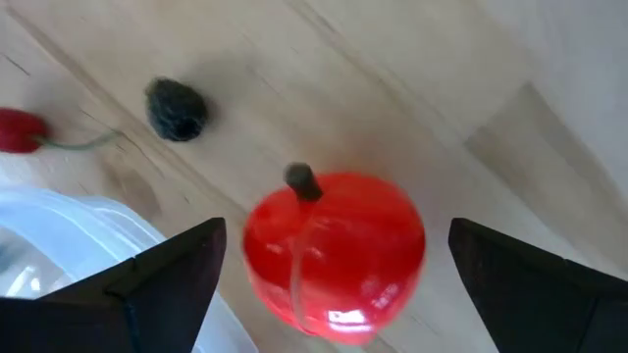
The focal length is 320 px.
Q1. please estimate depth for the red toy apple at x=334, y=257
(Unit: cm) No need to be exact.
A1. 9 cm

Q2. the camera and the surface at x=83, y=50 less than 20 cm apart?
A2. Yes

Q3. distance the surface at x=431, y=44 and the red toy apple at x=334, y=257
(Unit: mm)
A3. 84 mm

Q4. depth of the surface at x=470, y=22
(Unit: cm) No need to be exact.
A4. 11 cm

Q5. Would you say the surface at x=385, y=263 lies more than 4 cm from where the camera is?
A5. Yes

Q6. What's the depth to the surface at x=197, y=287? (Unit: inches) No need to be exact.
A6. 3 in

